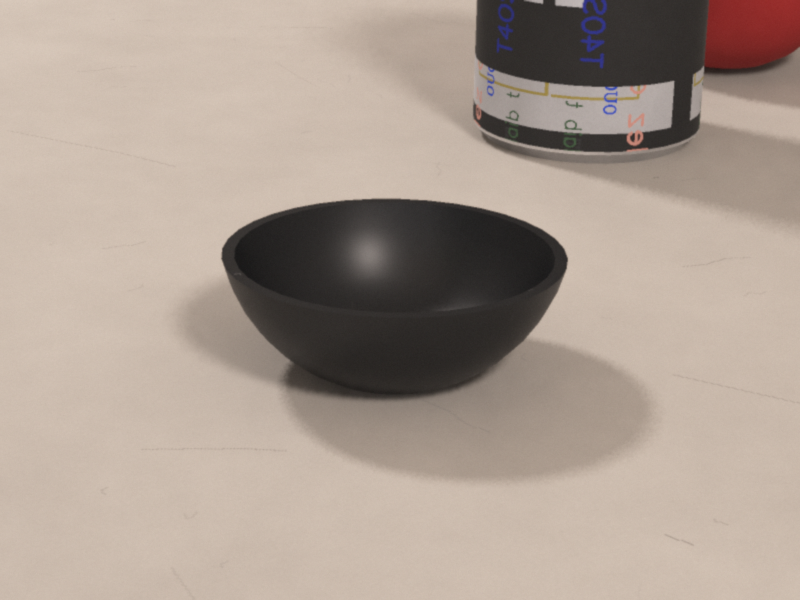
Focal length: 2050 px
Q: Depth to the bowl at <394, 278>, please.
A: 514 millimetres.
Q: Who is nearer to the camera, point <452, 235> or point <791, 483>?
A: Point <791, 483>.
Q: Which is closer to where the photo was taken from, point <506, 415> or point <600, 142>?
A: Point <506, 415>.
